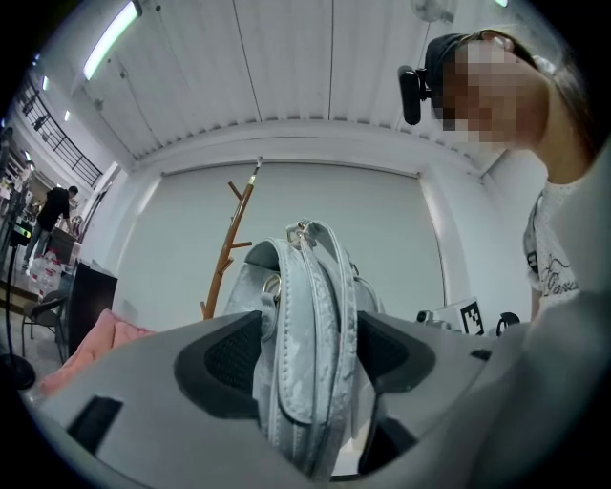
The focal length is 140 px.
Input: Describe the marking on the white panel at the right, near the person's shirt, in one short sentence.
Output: It has a black and white square pattern like a fiducial marker.
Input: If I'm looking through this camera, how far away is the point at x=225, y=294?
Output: 878 mm.
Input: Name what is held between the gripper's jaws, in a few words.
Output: a pale grey bag
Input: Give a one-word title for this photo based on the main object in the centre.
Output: Bag
